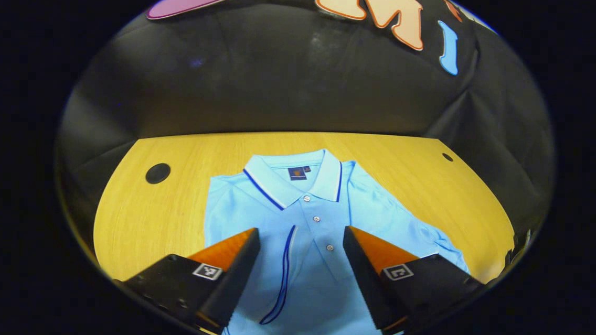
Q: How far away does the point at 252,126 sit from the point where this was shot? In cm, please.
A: The point at 252,126 sits about 32.1 cm away.
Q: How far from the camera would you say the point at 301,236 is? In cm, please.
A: Approximately 17.0 cm.
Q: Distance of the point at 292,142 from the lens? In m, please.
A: I'd say 0.313 m.
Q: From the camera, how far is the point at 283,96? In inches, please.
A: The camera is 11.2 in from the point at 283,96.
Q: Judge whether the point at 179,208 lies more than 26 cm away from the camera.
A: no
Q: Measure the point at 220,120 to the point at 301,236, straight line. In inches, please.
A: 10.7 in or so.
